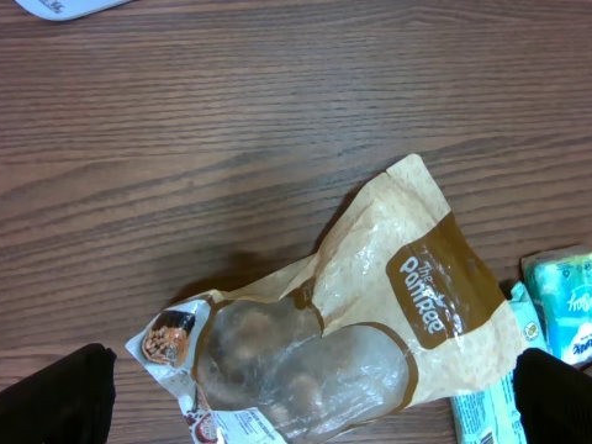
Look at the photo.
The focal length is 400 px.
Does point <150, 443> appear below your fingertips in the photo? Yes
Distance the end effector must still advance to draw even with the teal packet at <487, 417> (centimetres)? 11.9 centimetres
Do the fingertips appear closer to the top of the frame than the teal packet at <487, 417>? Yes
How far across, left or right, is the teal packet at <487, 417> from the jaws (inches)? Right by 4.4 inches
